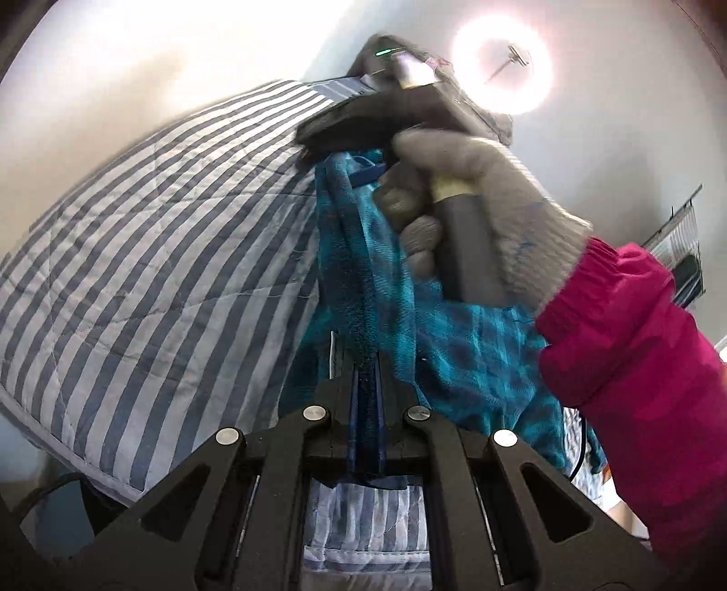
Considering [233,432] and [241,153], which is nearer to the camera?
[233,432]

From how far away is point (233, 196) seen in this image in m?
0.249

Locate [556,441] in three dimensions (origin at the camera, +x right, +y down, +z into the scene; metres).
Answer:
(0.247, 0.198, 0.257)

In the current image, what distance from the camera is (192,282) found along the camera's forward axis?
183 millimetres

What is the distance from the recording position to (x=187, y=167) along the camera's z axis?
236mm

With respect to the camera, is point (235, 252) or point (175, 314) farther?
point (235, 252)

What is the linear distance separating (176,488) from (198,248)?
200mm

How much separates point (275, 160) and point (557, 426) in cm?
50.9

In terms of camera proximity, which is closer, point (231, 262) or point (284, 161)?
point (231, 262)

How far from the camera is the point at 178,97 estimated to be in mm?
233

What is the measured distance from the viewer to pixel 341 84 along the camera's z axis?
2.452 feet

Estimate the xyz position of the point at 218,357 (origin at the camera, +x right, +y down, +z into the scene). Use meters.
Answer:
(-0.100, 0.047, 0.168)

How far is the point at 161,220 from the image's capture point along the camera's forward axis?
192 millimetres

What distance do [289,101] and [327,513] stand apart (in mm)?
618

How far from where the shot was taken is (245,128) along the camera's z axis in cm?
32.8

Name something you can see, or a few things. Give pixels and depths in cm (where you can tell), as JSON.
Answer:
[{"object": "teal-and-navy checked fleece garment", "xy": [473, 364]}, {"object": "magenta sleeve", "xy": [636, 364]}, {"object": "grey knitted glove", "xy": [530, 227]}, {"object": "blue-and-white striped quilted bedcover", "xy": [159, 255], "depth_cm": 17.7}]

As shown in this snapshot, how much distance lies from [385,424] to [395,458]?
1.3cm

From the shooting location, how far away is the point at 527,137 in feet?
4.343
